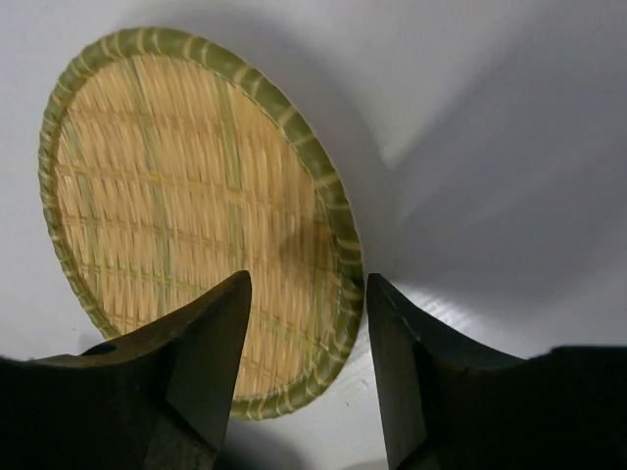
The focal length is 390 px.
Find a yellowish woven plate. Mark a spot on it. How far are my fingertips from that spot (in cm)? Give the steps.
Where the fingertips would meet: pixel (307, 281), depth ≈ 14.9 cm
Yellowish woven plate: pixel (186, 176), depth ≈ 16.2 cm
Ahead = object depth - fingertip depth = 16.2 - 14.9 = 1.3 cm
Right of the fingertips ≈ -5.2 cm
Down from the fingertips ≈ -4.2 cm
Total distance = sqrt(ahead^2 + right^2 + down^2) = sqrt(1.3^2 + (-5.2)^2 + (-4.2)^2) = 6.8 cm
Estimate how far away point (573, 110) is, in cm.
10.2
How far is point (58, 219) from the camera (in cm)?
19.8
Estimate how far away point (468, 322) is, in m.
0.138
